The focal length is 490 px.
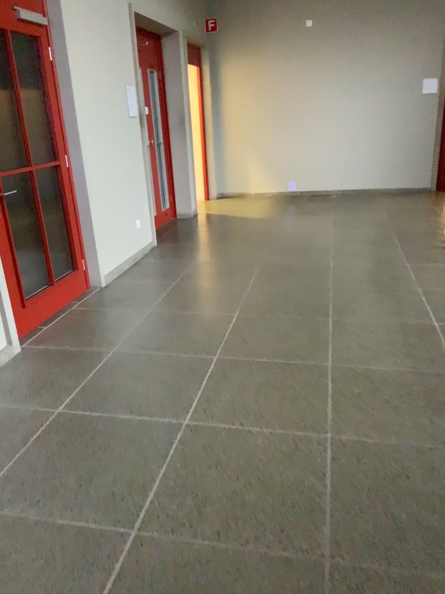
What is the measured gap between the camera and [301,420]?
2.38 metres

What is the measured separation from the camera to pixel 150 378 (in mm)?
2818

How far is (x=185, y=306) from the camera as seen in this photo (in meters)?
3.84

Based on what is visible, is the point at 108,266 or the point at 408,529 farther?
the point at 108,266

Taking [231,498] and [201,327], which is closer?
[231,498]

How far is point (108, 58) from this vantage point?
4.45 m

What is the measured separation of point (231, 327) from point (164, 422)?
1.14 m

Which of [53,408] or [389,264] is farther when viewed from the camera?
[389,264]

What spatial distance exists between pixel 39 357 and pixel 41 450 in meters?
0.98

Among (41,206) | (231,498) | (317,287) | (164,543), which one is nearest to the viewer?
(164,543)

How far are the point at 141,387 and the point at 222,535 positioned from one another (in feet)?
3.70

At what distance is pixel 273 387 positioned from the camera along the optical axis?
2668 millimetres

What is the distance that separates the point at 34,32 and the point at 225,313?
2417mm

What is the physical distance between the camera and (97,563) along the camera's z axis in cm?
166

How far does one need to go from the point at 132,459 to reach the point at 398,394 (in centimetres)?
139

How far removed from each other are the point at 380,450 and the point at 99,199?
318 centimetres

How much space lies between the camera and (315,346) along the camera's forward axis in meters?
3.11

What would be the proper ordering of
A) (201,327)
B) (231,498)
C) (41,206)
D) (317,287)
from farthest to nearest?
(317,287)
(41,206)
(201,327)
(231,498)

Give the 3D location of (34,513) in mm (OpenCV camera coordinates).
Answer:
(-717, 852, 1883)

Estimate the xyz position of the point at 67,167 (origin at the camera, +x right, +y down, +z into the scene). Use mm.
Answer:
(-1235, -987, 3928)

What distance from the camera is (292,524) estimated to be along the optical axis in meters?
1.78

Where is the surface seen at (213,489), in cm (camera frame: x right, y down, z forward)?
(-3, 80, 197)

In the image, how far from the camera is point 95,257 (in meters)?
4.27
